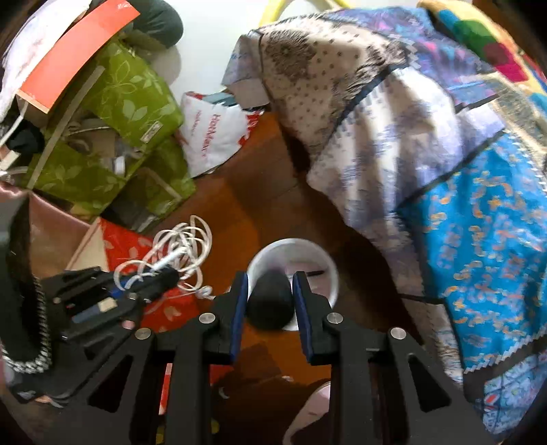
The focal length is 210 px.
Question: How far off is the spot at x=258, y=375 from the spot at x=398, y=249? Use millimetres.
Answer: 538 millimeters

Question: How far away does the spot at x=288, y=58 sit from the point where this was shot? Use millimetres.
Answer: 212 millimeters

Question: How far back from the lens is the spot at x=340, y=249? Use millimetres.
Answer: 562 millimeters

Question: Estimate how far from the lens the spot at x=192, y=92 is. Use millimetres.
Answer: 635 millimeters

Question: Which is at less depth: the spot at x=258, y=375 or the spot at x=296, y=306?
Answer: The spot at x=296, y=306

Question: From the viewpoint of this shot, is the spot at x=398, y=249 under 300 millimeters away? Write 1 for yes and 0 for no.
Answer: 1

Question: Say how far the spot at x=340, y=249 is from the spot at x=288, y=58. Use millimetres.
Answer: 484 millimeters

